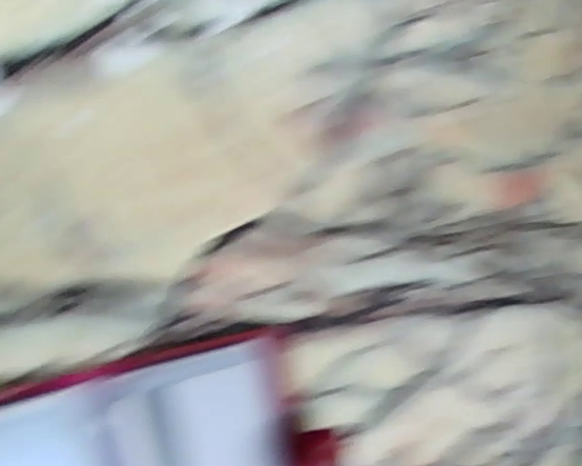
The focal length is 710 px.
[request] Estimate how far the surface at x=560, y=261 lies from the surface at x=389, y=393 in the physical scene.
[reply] About 20.1 centimeters, straight-line.
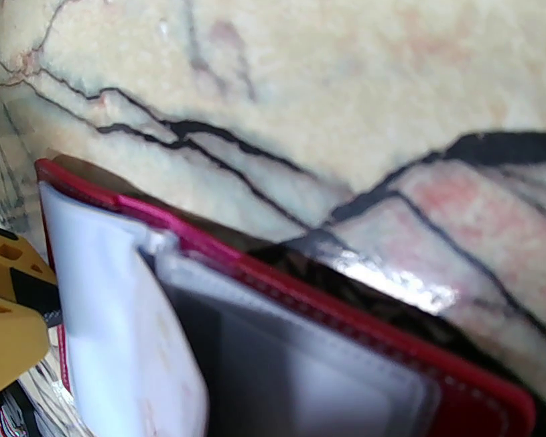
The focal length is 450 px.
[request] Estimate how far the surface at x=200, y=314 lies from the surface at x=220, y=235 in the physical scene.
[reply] About 1.6 centimeters, straight-line.
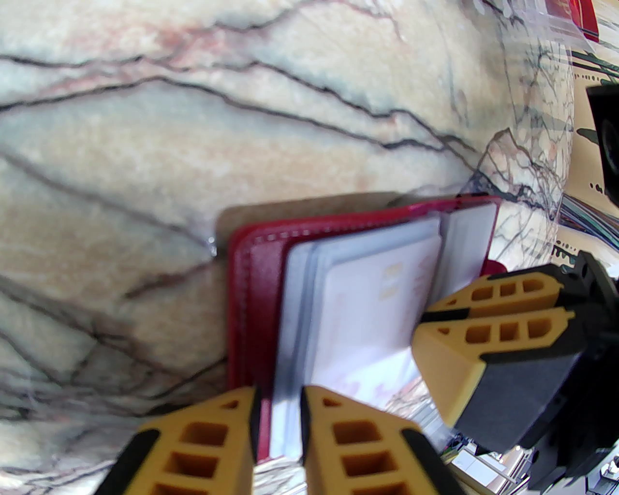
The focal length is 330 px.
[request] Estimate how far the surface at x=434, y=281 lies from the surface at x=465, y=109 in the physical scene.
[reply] About 7.3 centimeters, straight-line.
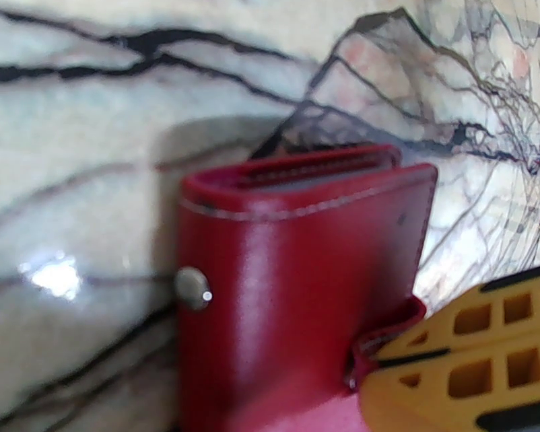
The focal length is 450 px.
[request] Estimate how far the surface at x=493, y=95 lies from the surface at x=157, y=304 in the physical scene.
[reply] About 20.5 centimeters, straight-line.
